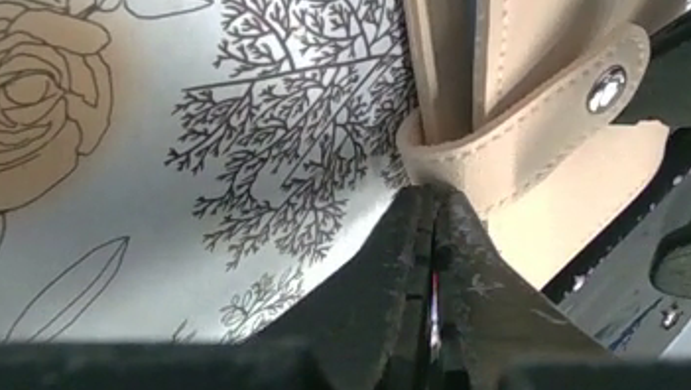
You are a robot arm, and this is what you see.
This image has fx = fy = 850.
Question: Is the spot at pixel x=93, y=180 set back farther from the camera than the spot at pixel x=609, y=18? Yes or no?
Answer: no

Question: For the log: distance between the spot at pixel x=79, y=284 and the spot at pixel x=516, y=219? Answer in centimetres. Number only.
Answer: 9

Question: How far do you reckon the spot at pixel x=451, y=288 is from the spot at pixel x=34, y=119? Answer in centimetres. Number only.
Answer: 5

